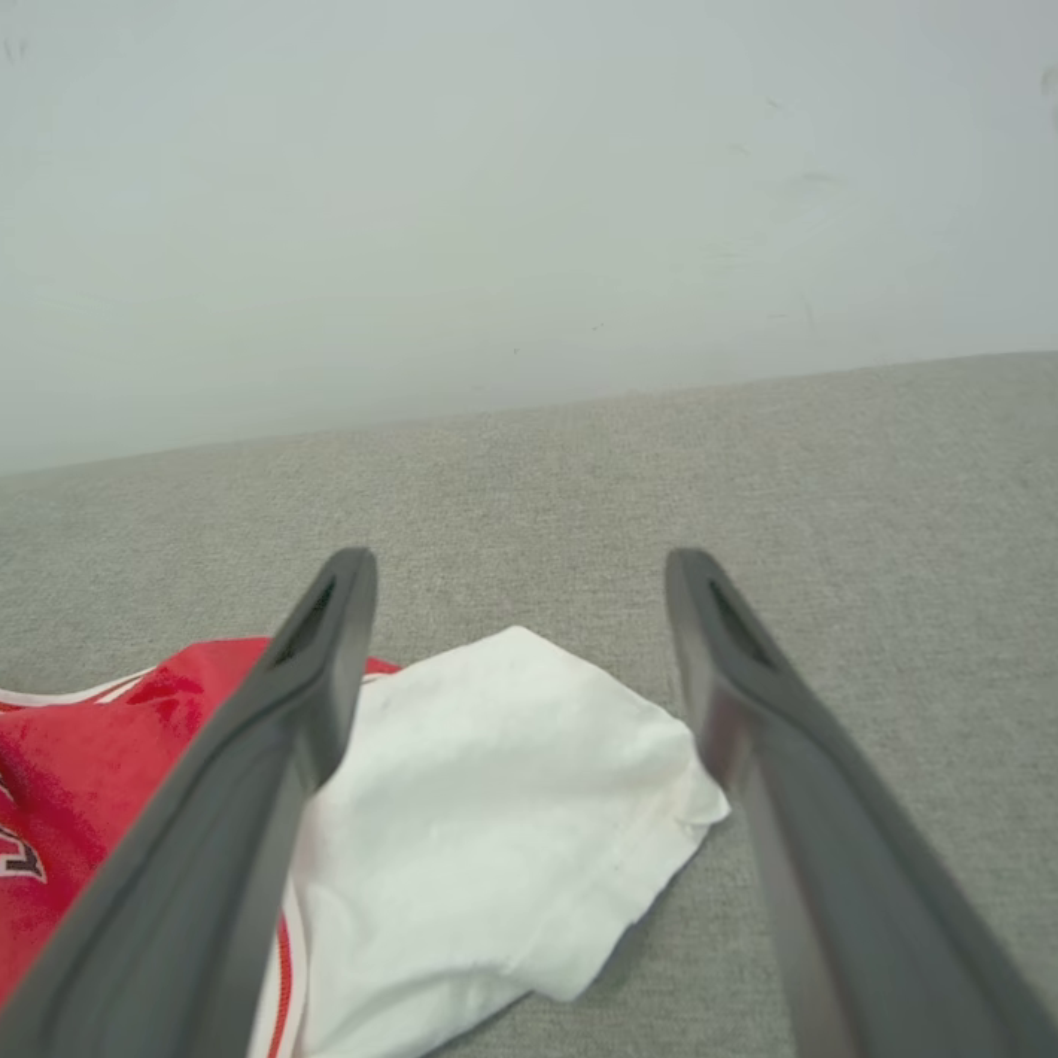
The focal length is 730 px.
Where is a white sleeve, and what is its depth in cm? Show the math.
Position in the image: (517, 806)
Edges: (402, 671), (532, 990)
Apparent size = sqrt((532 - 402)^2 + (990 - 671)^2) = 344 px
True size ≈ 8.7 cm
Distance from the camera = focal length * true size / apparent size = 730 * 8.7 / 344 = 18.5 cm
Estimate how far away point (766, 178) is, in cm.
51.1
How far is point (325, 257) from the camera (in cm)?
56.8
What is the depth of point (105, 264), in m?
0.586
